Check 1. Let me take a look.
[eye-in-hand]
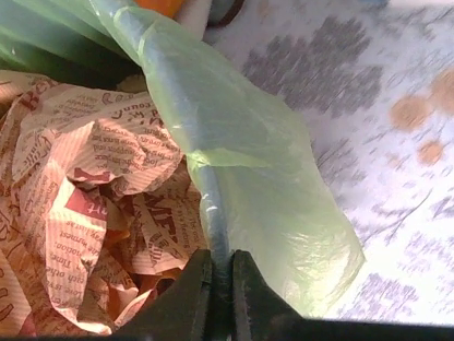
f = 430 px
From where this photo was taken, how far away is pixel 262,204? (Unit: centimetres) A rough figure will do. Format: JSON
{"result_cm": 16}

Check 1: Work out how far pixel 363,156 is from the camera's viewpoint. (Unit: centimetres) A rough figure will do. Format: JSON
{"result_cm": 40}

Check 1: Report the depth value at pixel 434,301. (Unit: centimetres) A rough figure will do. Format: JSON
{"result_cm": 37}

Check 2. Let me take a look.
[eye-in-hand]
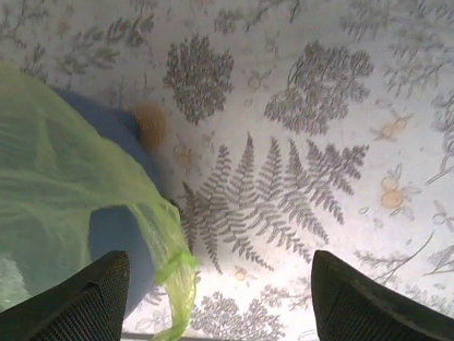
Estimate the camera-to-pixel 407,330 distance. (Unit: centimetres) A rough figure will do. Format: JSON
{"result_cm": 8}

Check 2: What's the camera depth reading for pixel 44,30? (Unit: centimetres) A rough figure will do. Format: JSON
{"result_cm": 38}

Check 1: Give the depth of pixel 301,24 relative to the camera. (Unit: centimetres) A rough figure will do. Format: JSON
{"result_cm": 41}

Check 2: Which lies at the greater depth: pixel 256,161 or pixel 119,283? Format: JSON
{"result": "pixel 256,161"}

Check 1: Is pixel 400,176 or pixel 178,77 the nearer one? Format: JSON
{"result": "pixel 178,77"}

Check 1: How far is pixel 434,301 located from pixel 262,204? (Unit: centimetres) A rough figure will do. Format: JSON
{"result_cm": 29}

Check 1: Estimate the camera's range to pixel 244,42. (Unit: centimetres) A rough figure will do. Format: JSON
{"result_cm": 44}

